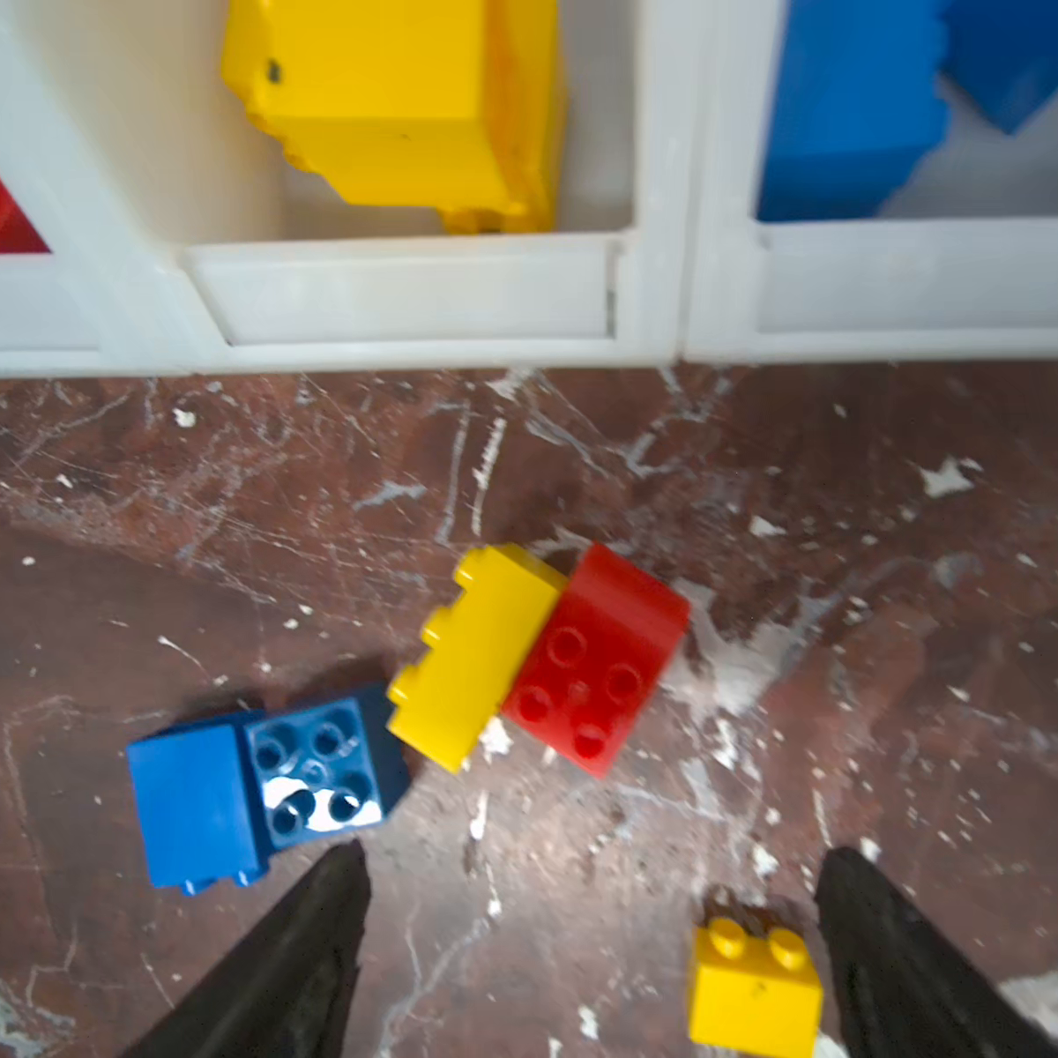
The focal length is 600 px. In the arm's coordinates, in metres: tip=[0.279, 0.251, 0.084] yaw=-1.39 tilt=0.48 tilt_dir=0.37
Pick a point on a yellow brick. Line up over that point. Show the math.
Yellow brick: pixel (408, 97)
Spot straight below the gripper: (601, 748)
Gap right in the picture ~ -0.029 m
Gap up in the picture ~ 0.120 m
Picture right, in the arm's axes = (cos(yaw), sin(yaw)) = (cos(-1.39), sin(-1.39)) = (0.180, -0.984)
Picture up, in the arm's axes = (-sin(yaw), cos(yaw)) = (0.984, 0.180)
Move = gap right * picture right + gap up * picture up = -0.029 * (0.180, -0.984) + 0.120 * (0.984, 0.180) = (0.113, 0.050) m
Goal = tip + move = (0.279, 0.251) + (0.113, 0.050) = (0.392, 0.301) m
Distance to move = sqrt(0.113**2 + 0.050**2) = 0.124 m
Lined up before the move (within 0.02 m)? 0.124 >= 0.02, so no
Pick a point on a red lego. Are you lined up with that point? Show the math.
Red lego: pixel (608, 641)
Spot straight below the gripper: (601, 748)
Gap right in the picture ~ 0.002 m
Gap up in the picture ~ 0.024 m
Picture right, in the arm's axes = (cos(yaw), sin(yaw)) = (cos(-1.39), sin(-1.39)) = (0.180, -0.984)
Picture up, in the arm's axes = (-sin(yaw), cos(yaw)) = (0.984, 0.180)
Move = gap right * picture right + gap up * picture up = 0.002 * (0.180, -0.984) + 0.024 * (0.984, 0.180) = (0.024, 0.002) m
Goal = tip + move = (0.279, 0.251) + (0.024, 0.002) = (0.303, 0.253) m
Distance to move = sqrt(0.024**2 + 0.002**2) = 0.024 m
Lined up (within 0.02 m)? 0.024 >= 0.02, so no
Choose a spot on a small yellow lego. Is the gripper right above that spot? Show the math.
Small yellow lego: pixel (479, 633)
Spot straight below the gripper: (601, 748)
Gap right in the picture ~ -0.028 m
Gap up in the picture ~ 0.027 m
Picture right, in the arm's axes = (cos(yaw), sin(yaw)) = (cos(-1.39), sin(-1.39)) = (0.180, -0.984)
Picture up, in the arm's axes = (-sin(yaw), cos(yaw)) = (0.984, 0.180)
Move = gap right * picture right + gap up * picture up = -0.028 * (0.180, -0.984) + 0.027 * (0.984, 0.180) = (0.022, 0.032) m
Goal = tip + move = (0.279, 0.251) + (0.022, 0.032) = (0.301, 0.283) m
Distance to move = sqrt(0.022**2 + 0.032**2) = 0.039 m
Lined up (within 0.02 m)? 0.039 >= 0.02, so no
